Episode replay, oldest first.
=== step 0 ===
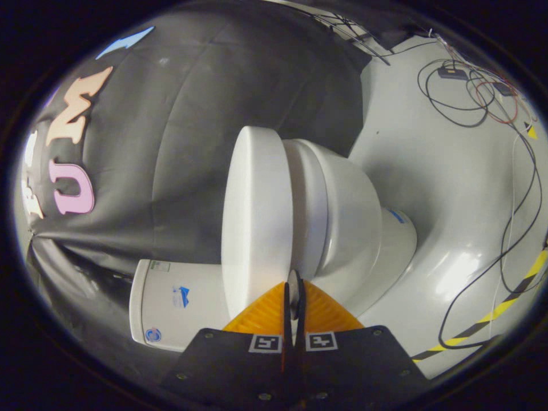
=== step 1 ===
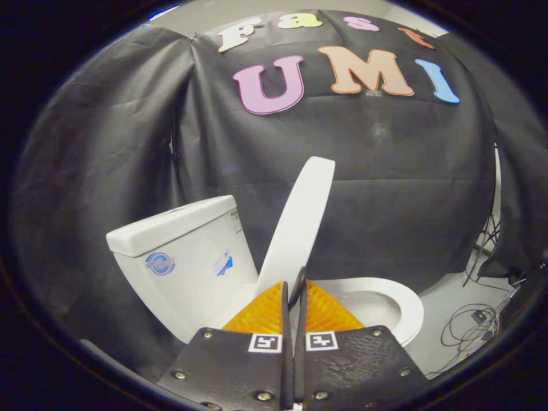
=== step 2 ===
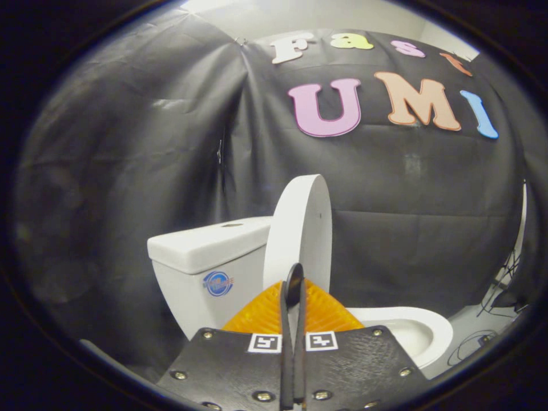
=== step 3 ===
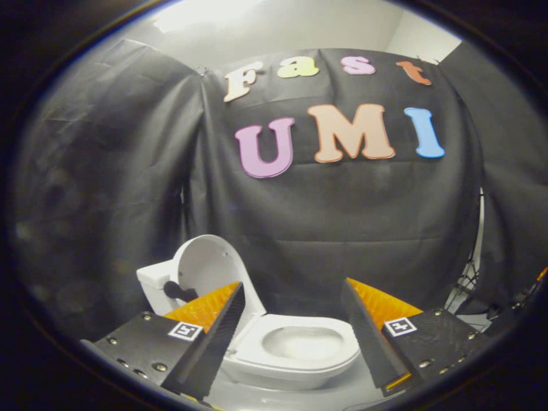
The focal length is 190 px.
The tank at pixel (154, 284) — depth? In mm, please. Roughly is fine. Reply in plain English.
Approximately 350 millimetres.
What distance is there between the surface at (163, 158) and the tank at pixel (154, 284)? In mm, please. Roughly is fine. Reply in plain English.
I'd say 660 millimetres.
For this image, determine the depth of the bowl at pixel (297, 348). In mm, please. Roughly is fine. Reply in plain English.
Approximately 452 millimetres.
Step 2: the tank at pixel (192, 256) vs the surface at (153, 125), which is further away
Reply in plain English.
The surface at (153, 125) is deeper.
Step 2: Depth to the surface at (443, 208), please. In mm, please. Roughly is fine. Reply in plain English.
About 477 millimetres from the camera.
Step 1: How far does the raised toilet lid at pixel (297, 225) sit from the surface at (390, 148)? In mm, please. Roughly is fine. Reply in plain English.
Close to 639 millimetres.
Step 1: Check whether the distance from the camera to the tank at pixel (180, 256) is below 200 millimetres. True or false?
False.
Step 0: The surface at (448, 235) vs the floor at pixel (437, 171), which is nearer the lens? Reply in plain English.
The surface at (448, 235), it seems.
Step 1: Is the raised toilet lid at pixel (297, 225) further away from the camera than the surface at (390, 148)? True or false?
False.
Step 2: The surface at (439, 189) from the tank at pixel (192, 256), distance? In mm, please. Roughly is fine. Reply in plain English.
It's about 774 millimetres.
